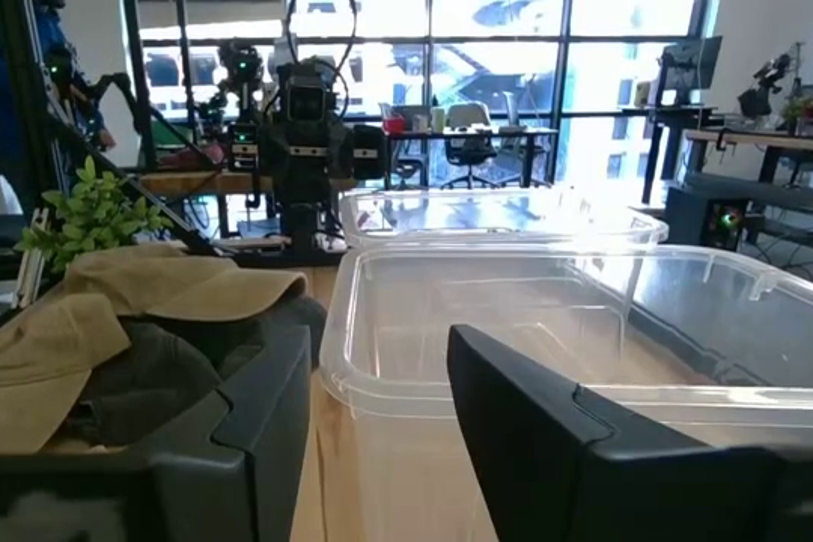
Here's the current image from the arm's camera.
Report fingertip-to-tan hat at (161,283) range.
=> ~0.404 metres.
